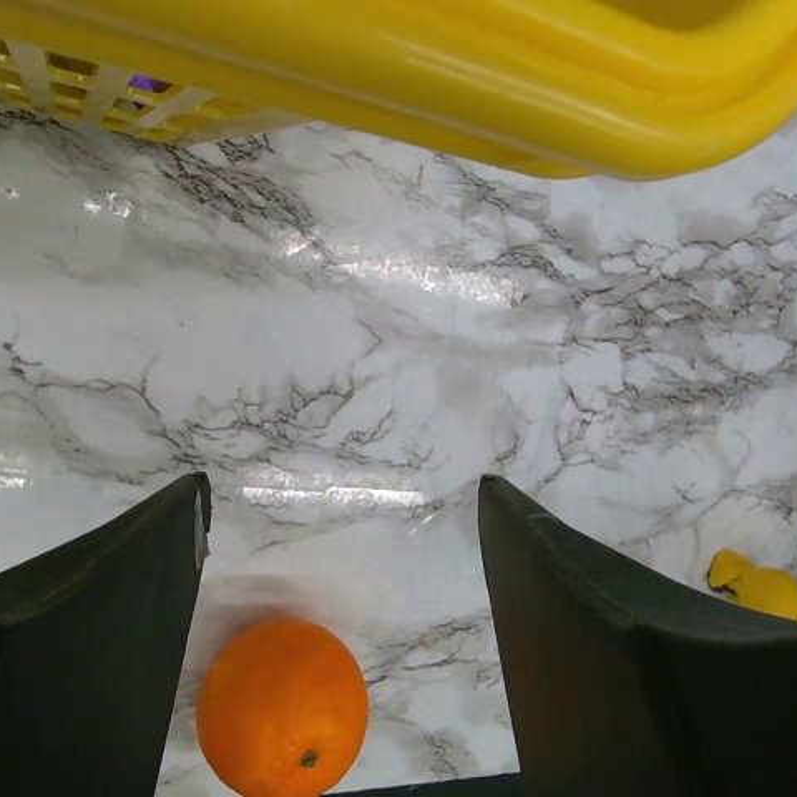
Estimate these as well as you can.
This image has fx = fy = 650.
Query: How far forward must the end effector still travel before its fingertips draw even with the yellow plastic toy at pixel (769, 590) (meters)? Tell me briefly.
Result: About 0.089m along the axis.
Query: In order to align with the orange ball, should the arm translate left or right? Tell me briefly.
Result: The orange ball? left.
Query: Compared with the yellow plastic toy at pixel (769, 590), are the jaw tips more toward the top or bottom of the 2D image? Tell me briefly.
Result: The jaw tips are nearer the top of the 2D image than the yellow plastic toy at pixel (769, 590).
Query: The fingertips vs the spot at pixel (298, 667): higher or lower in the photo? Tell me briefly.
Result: In the photo, the fingertips appear higher than the spot at pixel (298, 667).
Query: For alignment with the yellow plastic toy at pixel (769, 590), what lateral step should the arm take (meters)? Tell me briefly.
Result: Just about 0.256m right.
